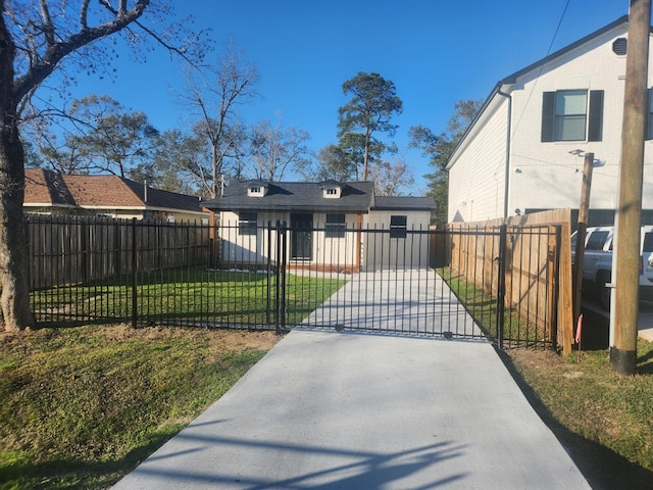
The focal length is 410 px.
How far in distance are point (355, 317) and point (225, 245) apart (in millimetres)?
10791

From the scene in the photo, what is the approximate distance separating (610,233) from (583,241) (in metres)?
3.59

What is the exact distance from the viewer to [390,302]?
29.7 feet

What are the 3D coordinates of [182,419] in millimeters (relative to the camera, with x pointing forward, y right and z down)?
(3682, -1287, 1551)

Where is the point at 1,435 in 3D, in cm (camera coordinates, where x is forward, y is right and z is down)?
(338, -266, 156)

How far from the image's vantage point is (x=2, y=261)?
238 inches

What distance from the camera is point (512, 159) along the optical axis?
11594 mm

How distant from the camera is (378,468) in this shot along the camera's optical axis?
9.51 ft

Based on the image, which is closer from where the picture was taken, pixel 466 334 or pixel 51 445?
pixel 51 445

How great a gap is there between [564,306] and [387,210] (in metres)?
15.1

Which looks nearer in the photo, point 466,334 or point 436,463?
point 436,463

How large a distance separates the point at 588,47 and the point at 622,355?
1000cm

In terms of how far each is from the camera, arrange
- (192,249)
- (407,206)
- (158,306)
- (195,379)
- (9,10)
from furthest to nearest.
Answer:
(407,206) > (192,249) > (158,306) > (9,10) > (195,379)

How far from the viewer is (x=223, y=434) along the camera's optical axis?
3342 millimetres

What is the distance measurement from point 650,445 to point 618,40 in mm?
11832

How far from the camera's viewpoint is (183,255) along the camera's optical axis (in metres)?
14.7

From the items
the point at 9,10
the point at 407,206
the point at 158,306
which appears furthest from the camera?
the point at 407,206

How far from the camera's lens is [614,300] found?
4883 mm

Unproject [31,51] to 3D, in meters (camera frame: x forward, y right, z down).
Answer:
(6.00, -4.29, -2.81)

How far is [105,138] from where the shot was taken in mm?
7320

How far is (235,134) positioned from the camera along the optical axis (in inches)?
1178

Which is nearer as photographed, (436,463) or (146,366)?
(436,463)

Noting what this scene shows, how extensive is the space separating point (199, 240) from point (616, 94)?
49.1 feet
